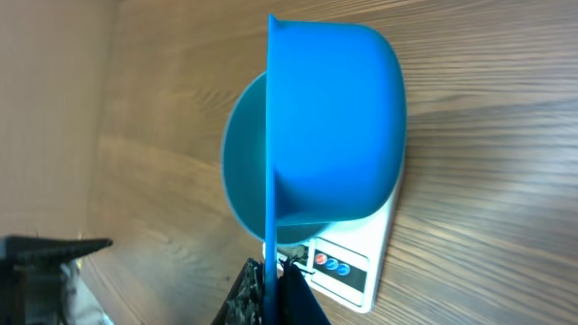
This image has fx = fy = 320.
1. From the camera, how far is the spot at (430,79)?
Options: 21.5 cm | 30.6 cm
30.6 cm
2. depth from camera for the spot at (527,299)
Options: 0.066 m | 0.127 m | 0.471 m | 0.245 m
0.245 m
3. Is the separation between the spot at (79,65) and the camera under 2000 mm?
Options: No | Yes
Yes
